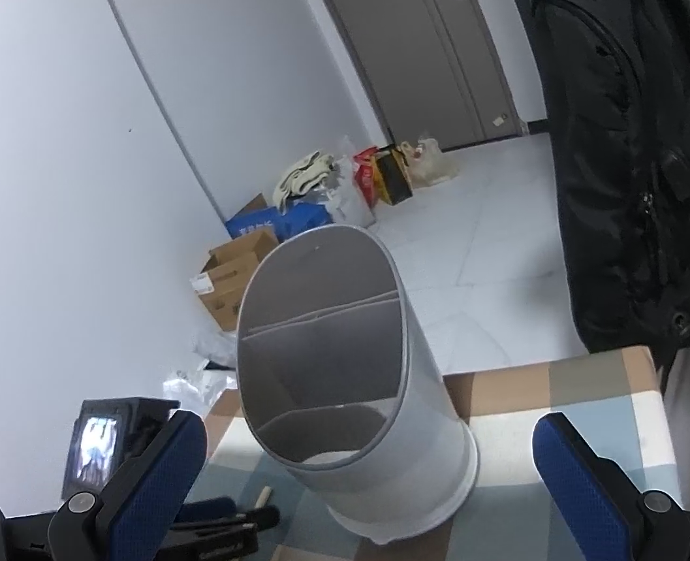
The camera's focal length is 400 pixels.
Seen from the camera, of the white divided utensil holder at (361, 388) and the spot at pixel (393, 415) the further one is the white divided utensil holder at (361, 388).
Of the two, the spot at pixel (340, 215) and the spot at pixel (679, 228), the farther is the spot at pixel (340, 215).
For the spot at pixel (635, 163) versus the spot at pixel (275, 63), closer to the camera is the spot at pixel (635, 163).
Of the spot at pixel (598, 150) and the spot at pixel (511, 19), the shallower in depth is the spot at pixel (598, 150).
